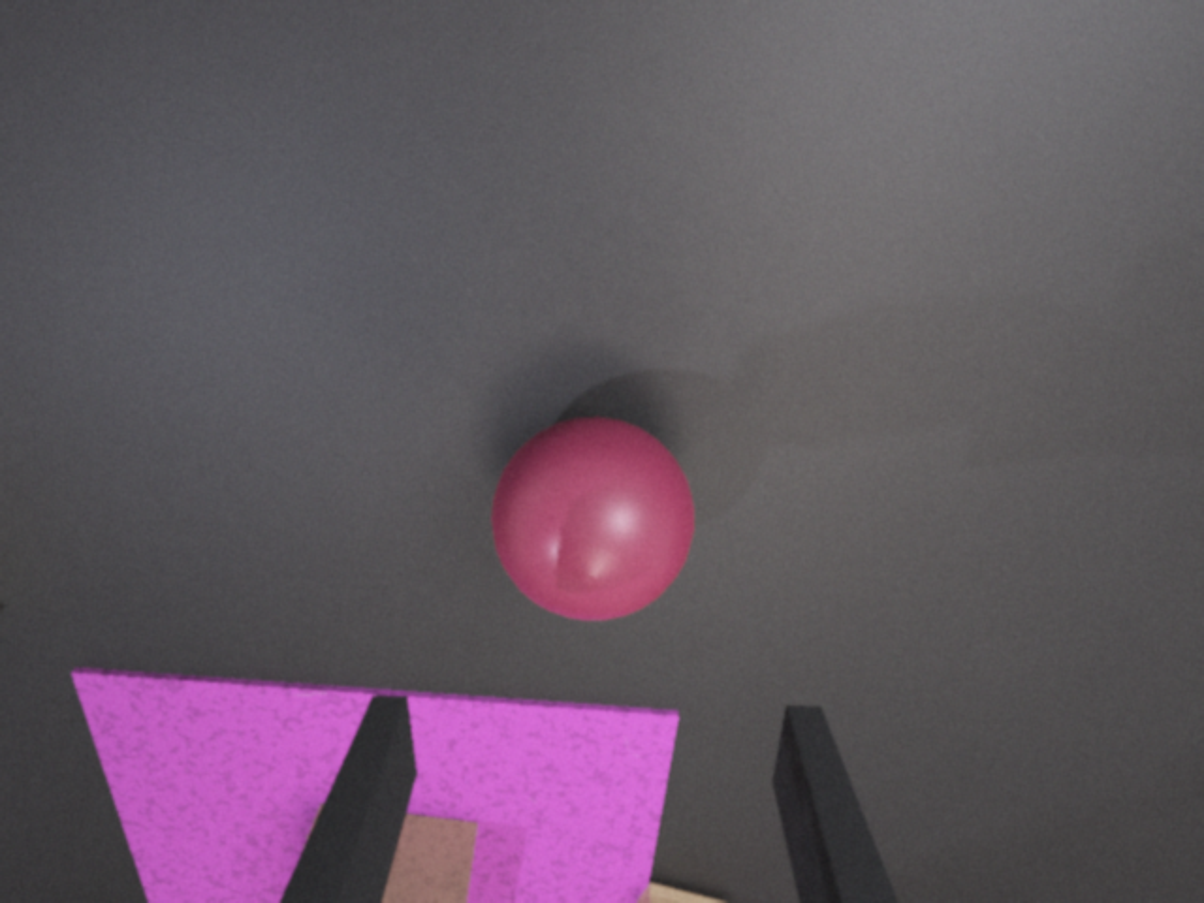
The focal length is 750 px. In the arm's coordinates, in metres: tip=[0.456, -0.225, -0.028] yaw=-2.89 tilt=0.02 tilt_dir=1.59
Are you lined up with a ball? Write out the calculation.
Ball: at (593, 518)
Going straight down, the gripper lands at: (600, 585)
Offset right in the picture ≈ -0.003 m
Offset up in the picture ≈ 0.017 m
Picture right, in the arm's axes = (cos(yaw), sin(yaw)) = (cos(-2.89), sin(-2.89)) = (-0.969, -0.249)
Picture up, in the arm's axes = (-sin(yaw), cos(yaw)) = (0.249, -0.969)
Move = offset right · picture right + offset up · picture up = -0.003 · (-0.969, -0.249) + 0.017 · (0.249, -0.969) = (0.007, -0.016) m
Target = tip + move = (0.456, -0.225) + (0.007, -0.016) = (0.463, -0.241) m
Length of the move = √(0.007² + (-0.016)²) = 0.017 m
Lined up (within 0.02 m)? 0.017 < 0.02, so yes
